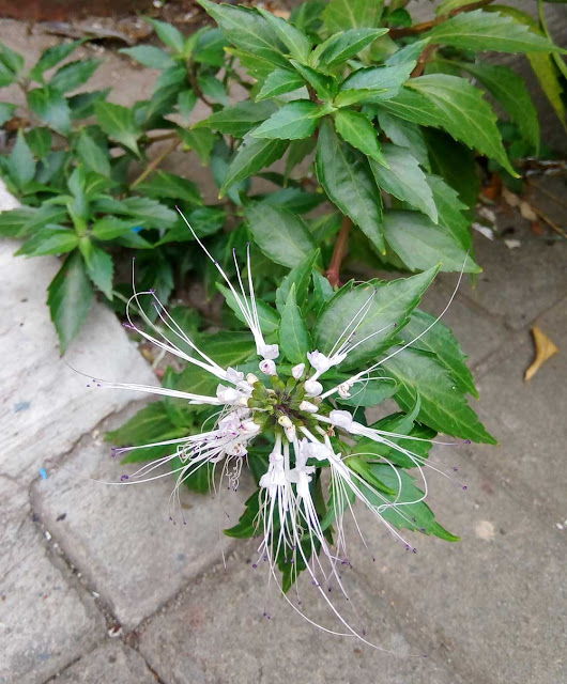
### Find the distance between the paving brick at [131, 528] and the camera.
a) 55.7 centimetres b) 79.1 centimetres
a)

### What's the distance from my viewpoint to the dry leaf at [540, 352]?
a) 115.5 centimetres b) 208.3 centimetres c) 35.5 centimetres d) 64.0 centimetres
d)

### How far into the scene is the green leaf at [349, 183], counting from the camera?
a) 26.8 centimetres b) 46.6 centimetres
b)

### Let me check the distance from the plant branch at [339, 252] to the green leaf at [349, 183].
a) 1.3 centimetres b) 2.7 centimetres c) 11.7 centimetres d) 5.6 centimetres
d)

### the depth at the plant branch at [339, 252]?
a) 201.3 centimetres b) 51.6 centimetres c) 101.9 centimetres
b)

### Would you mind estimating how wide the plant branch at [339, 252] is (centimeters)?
0.6 centimetres

